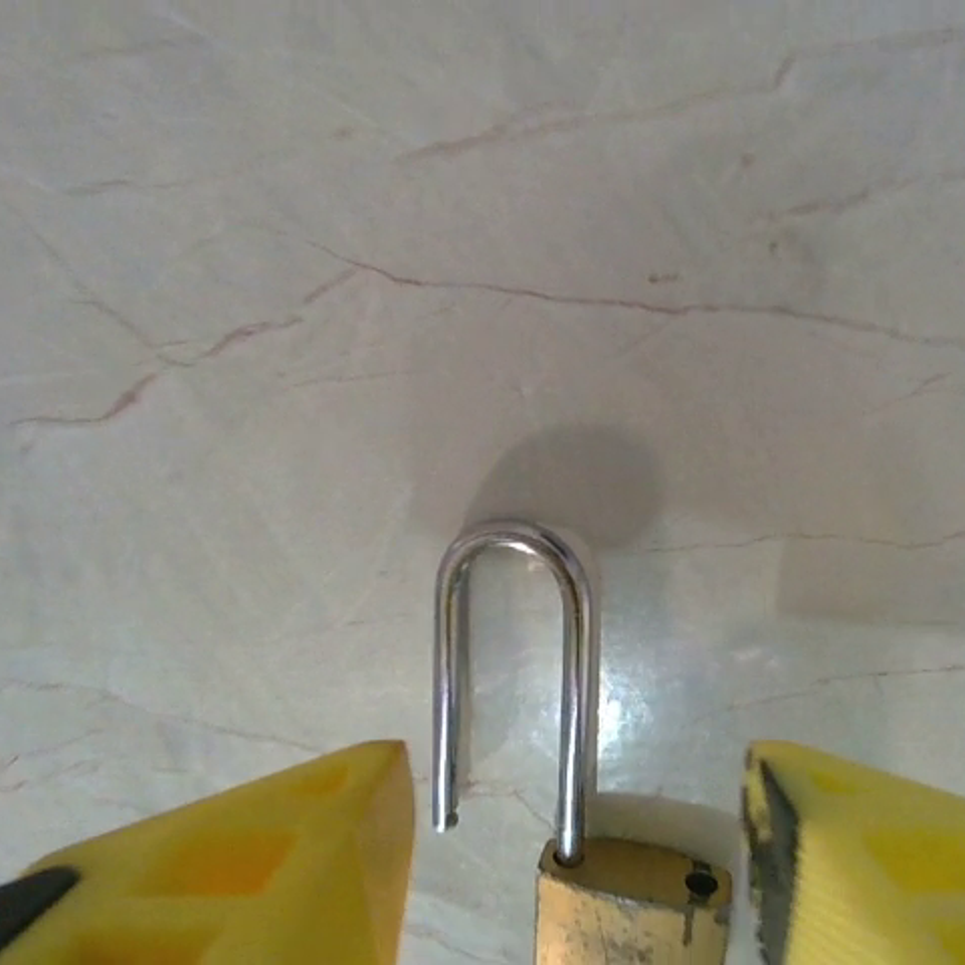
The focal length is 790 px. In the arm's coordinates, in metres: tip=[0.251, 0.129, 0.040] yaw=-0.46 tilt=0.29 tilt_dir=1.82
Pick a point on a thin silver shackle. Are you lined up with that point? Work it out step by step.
Thin silver shackle: at (509, 535)
Spot straight below the gripper: (611, 672)
Error right in the image: about -0.015 m
Error up in the image: about 0.021 m
Image right, in the arm's axes = (cos(yaw), sin(yaw)) = (cos(-0.46), sin(-0.46)) = (0.896, -0.444)
Image up, in the arm's axes = (-sin(yaw), cos(yaw)) = (0.444, 0.896)
Move = error right * image right + error up * image up = -0.015 * (0.896, -0.444) + 0.021 * (0.444, 0.896) = (-0.004, 0.025) m
Goal = tip + move = (0.251, 0.129) + (-0.004, 0.025) = (0.247, 0.154) m
Distance to move = sqrt((-0.004)^2 + 0.025^2) = 0.025 m
Lined up (within 0.02 m)? 0.025 >= 0.02, so no
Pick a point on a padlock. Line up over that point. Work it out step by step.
Padlock: at (634, 907)
Spot straight below the gripper: (611, 672)
Error right in the image: about 0.006 m
Error up in the image: about -0.034 m
Image right, in the arm's axes = (cos(yaw), sin(yaw)) = (cos(-0.46), sin(-0.46)) = (0.896, -0.444)
Image up, in the arm's axes = (-sin(yaw), cos(yaw)) = (0.444, 0.896)
Move = error right * image right + error up * image up = 0.006 * (0.896, -0.444) + (-0.034) * (0.444, 0.896) = (-0.010, -0.033) m
Goal = tip + move = (0.251, 0.129) + (-0.010, -0.033) = (0.241, 0.096) m
Distance to move = sqrt((-0.010)^2 + (-0.033)^2) = 0.034 m
Lined up before moving (within 0.02 m)? 0.034 >= 0.02, so no
